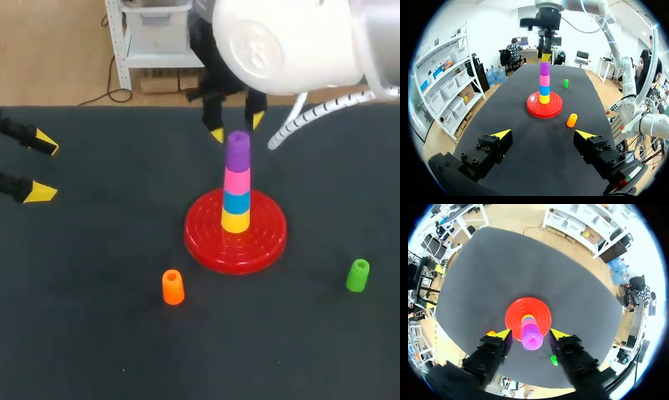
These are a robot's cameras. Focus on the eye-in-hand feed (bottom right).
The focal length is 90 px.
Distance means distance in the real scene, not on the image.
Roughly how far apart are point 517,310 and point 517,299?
46 millimetres

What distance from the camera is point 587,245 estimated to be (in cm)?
103.2

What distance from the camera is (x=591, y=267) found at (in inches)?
44.48

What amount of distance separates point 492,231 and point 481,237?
69 millimetres

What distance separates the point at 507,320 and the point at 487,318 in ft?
0.304

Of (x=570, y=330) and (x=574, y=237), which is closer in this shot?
(x=570, y=330)

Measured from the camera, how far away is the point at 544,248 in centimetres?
35.1

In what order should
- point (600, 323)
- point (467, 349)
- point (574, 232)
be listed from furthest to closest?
1. point (574, 232)
2. point (600, 323)
3. point (467, 349)

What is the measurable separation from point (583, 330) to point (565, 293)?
19.3 cm

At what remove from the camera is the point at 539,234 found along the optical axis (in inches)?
45.21

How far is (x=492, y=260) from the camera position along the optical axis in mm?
327

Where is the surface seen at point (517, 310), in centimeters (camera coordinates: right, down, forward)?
(-5.7, 3.7, 29.9)

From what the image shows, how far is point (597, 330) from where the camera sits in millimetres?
342

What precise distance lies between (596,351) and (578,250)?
145.7cm

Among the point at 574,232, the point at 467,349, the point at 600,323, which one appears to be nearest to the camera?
the point at 467,349

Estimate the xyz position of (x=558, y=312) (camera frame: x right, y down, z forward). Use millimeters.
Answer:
(100, 53, 332)

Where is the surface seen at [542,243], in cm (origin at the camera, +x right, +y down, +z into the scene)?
(4.2, -26.8, 35.4)

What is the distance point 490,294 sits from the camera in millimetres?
316

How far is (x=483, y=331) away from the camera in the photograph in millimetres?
300

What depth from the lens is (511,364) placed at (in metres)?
0.296

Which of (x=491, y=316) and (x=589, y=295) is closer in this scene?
(x=491, y=316)

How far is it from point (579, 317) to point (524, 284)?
0.272 metres
